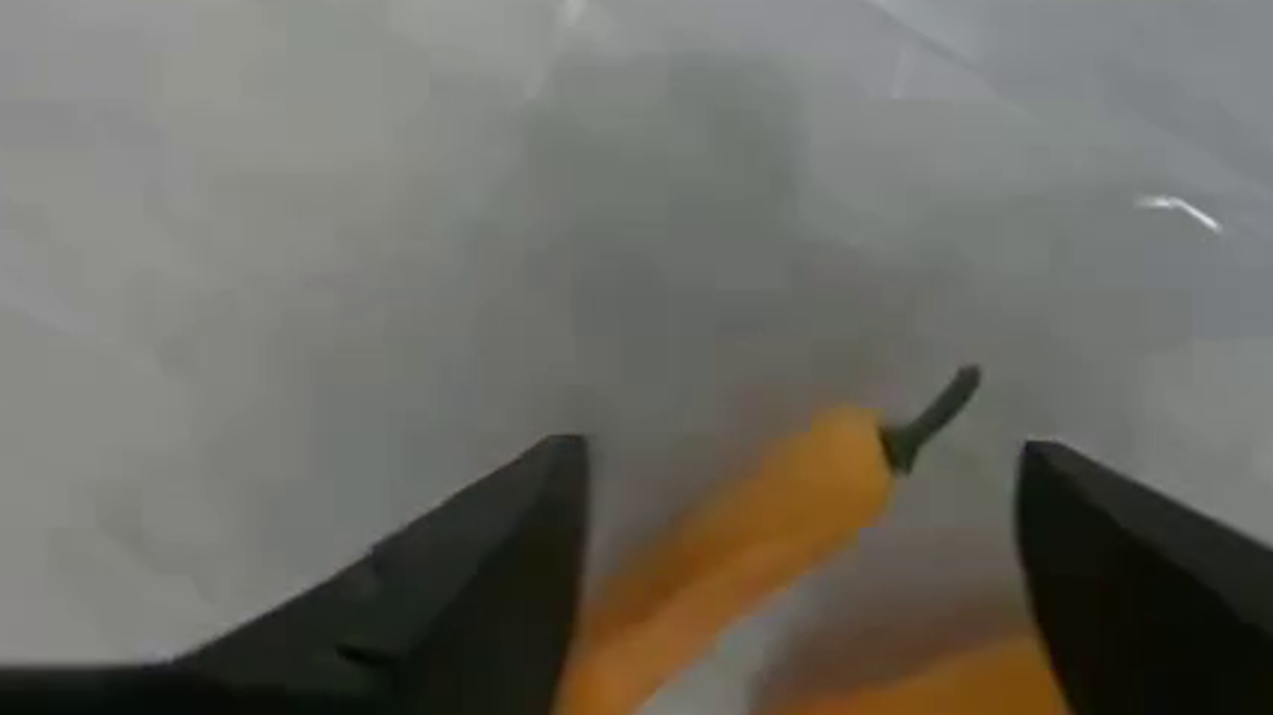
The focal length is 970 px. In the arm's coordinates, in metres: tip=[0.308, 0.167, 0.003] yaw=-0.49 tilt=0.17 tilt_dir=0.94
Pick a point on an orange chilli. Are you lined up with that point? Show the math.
Orange chilli: at (788, 481)
Going straight down, the gripper lands at: (814, 469)
Offset right in the image ≈ -0.004 m
Offset up in the image ≈ 0.001 m
Image right, in the arm's axes = (cos(yaw), sin(yaw)) = (cos(-0.49), sin(-0.49)) = (0.882, -0.471)
Image up, in the arm's axes = (-sin(yaw), cos(yaw)) = (0.471, 0.882)
Move = offset right × image right + offset up × image up = -0.004 × (0.882, -0.471) + 0.001 × (0.471, 0.882) = (-0.003, 0.003) m
New position = tip + move = (0.308, 0.167) + (-0.003, 0.003) = (0.305, 0.170) m
Length of the move = √((-0.003)² + 0.003²) = 0.004 m
Lined up (within 0.02 m)? 0.004 < 0.02, so yes
